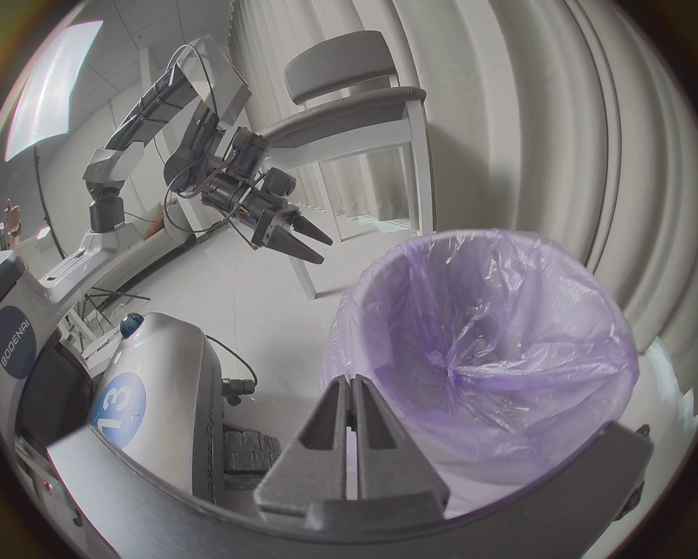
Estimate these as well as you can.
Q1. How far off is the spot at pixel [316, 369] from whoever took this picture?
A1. Around 0.361 m.

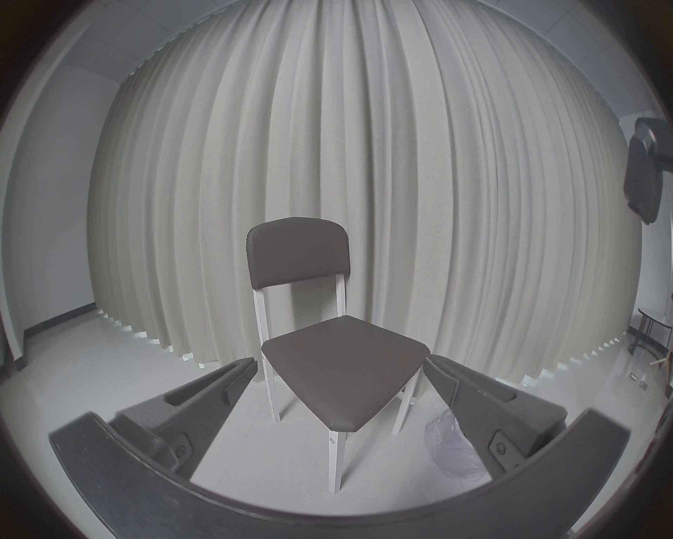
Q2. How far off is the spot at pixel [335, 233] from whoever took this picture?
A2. Around 0.670 m.

